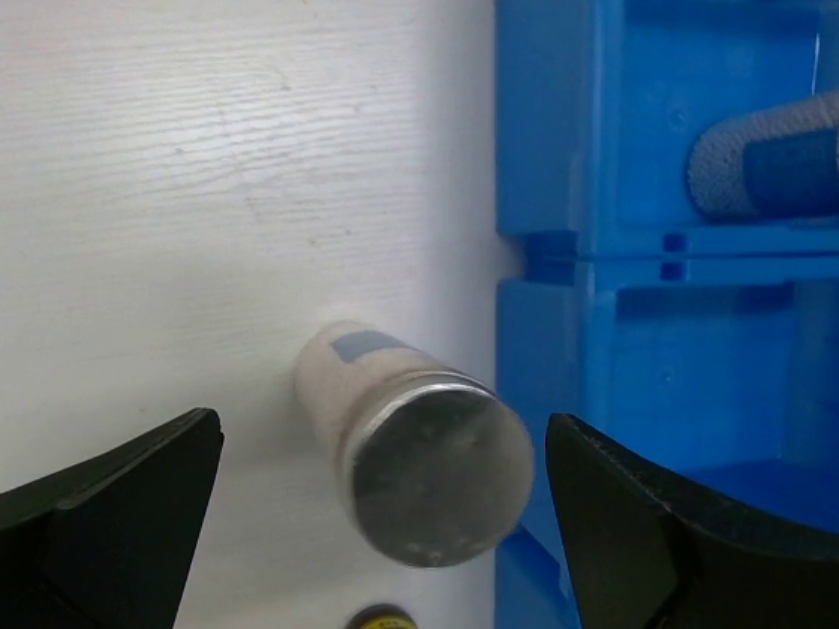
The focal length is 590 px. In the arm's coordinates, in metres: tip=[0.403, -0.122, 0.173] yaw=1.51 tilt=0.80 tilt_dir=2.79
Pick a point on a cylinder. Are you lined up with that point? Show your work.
Cylinder: at (430, 454)
Going straight down, the gripper lands at: (359, 406)
Offset right in the image ≈ 0.018 m
Offset up in the image ≈ -0.012 m
Image right, in the arm's axes = (cos(yaw), sin(yaw)) = (cos(1.51), sin(1.51)) = (0.061, 0.998)
Image up, in the arm's axes = (-sin(yaw), cos(yaw)) = (-0.998, 0.061)
Move = offset right × image right + offset up × image up = 0.018 × (0.061, 0.998) + (-0.012) × (-0.998, 0.061) = (0.013, 0.017) m
New position = tip + move = (0.403, -0.122) + (0.013, 0.017) = (0.416, -0.105) m
Distance to move = √(0.013² + 0.017²) = 0.021 m
Lined up (within 0.02 m)? 0.021 ≥ 0.02, so no
